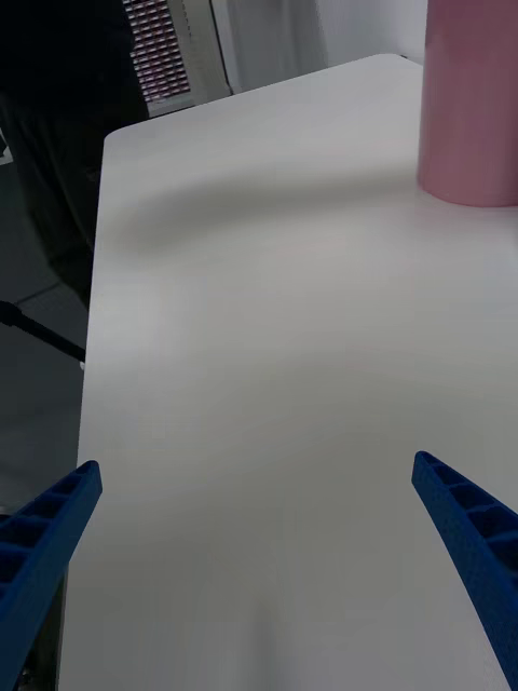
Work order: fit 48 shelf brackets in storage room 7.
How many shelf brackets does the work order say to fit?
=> 48 brackets
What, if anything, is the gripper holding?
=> Nothing
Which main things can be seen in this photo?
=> White table, pink cylindrical object, blue gripper fingers
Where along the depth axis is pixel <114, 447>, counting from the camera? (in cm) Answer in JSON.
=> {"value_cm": 31}
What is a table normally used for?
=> Putting things on or working at
